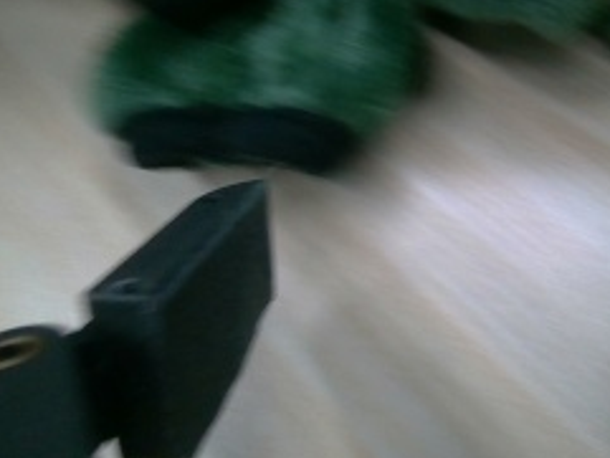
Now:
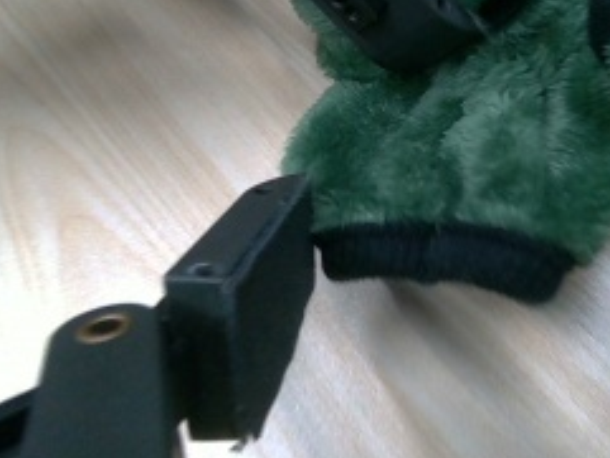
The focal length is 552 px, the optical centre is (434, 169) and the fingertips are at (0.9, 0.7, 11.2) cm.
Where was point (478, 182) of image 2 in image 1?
[266, 71]
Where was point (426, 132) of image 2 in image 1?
[224, 34]
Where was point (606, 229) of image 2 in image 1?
[380, 109]
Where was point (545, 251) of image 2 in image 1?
[324, 126]
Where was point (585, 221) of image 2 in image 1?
[359, 101]
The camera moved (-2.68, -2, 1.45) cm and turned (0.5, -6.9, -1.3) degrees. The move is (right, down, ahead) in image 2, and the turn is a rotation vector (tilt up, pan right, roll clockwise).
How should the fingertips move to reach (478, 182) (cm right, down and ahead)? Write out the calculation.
Same point in image 1: (266, 71)
Lens distortion: small
Corrected for the turn = (266, 71) rotated by (-0.5, 6.9, 1.3) degrees = (339, 76)
Disparity in x = 339 − 478 = -139 px
Pixels from centre = 339 − 434 = -95 px
Depth = (focal length × move right − pixels from centre × move ahead) ÷ disparity = (552 × (-2.68) − (-95) × 1.45) ÷ (-139) = (-1479.36 − (-137.75)) ÷ (-139) = -1341.61 ÷ (-139) = 9.7 cm
Right of the camera = (x − centre x) × depth ÷ focal length = (478 − 434) × 9.7 ÷ 552 = 0.8 cm
Down from the camera = (y − centre y) × depth ÷ focal length = (182 − 169) × 9.7 ÷ 552 = 0.2 cm
Offset = (right, down, depth) − fingertips = (0.8, 0.2, 9.7) − (0.9, 0.7, 11.2) = (-0.1, -0.5, -1.5) cm
Between the fingers? yes
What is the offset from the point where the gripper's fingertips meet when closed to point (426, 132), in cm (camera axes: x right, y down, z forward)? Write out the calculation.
Same point in image 1: (224, 34)
Lens distortion: small
Corrected for the turn = (224, 34) rotated by (-0.5, 6.9, 1.3) degrees = (300, 40)
Disparity in x = 300 − 426 = -126 px
Pixels from centre = 300 − 434 = -134 px
Depth = (focal length × move right − pixels from centre × move ahead) ÷ disparity = (552 × (-2.68) − (-134) × 1.45) ÷ (-126) = (-1479.36 − (-194.3)) ÷ (-126) = -1285.06 ÷ (-126) = 10.2 cm
Right of the camera = (x − centre x) × depth ÷ focal length = (426 − 434) × 10.2 ÷ 552 = -0.1 cm
Down from the camera = (y − centre y) × depth ÷ focal length = (132 − 169) × 10.2 ÷ 552 = -0.7 cm
Offset = (right, down, depth) − fingertips = (-0.1, -0.7, 10.2) − (0.9, 0.7, 11.2) = (-1.0, -1.4, -1.0) cm
Between the fingers? maybe
